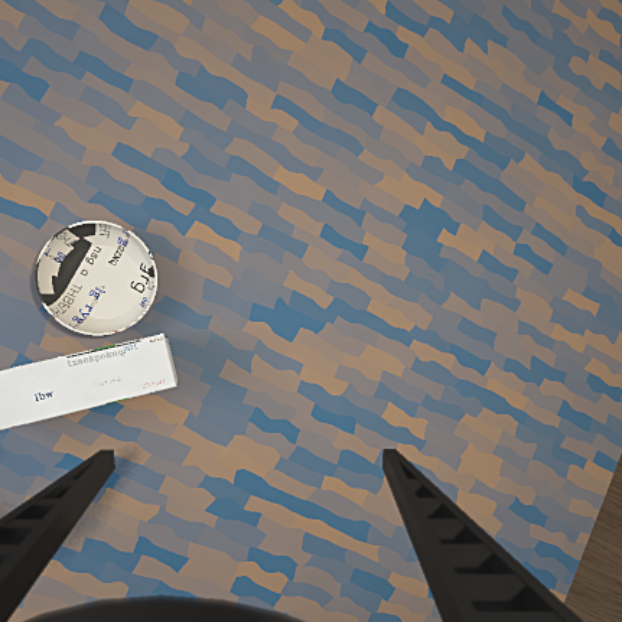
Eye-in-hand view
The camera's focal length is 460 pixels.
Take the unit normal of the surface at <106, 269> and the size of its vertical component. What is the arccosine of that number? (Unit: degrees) about 0 degrees
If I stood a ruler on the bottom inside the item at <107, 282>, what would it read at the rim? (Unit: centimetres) about 2.3 cm
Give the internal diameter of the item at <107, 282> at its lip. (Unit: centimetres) about 8.5 cm
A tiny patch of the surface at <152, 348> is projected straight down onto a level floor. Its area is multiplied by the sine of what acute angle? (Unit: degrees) about 90 degrees
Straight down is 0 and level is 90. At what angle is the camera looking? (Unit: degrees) about 16 degrees
